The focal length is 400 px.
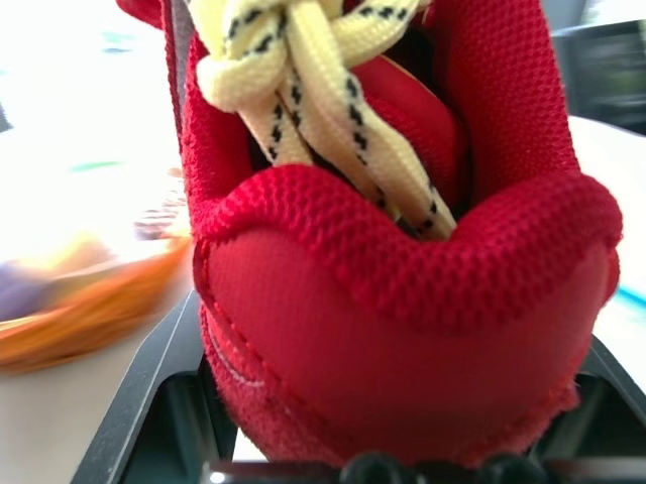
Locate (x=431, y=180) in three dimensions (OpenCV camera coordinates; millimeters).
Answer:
(17, -10, 63)

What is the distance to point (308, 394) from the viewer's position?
0.055 metres

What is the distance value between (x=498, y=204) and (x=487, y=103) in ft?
0.054

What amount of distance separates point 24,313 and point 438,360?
9.12 inches

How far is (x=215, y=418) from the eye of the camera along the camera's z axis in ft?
0.219

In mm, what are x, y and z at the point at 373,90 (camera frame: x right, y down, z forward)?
(8, -23, 59)

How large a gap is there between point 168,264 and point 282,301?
0.655ft

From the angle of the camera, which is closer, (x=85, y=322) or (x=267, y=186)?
(x=267, y=186)

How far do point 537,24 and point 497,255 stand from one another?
35mm

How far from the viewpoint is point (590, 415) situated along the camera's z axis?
0.064 metres

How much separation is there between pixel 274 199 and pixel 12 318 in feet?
0.731

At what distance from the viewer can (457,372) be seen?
0.173 feet

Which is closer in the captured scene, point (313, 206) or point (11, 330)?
point (313, 206)

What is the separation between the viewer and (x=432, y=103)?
0.061 m

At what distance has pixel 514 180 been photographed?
0.060 m

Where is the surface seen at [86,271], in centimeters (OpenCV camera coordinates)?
(-12.8, 1.6, 21.4)

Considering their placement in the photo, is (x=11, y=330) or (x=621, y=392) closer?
(x=621, y=392)

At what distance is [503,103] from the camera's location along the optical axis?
0.191 ft

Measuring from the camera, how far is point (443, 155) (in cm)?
6.2

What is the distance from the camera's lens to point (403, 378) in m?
0.053
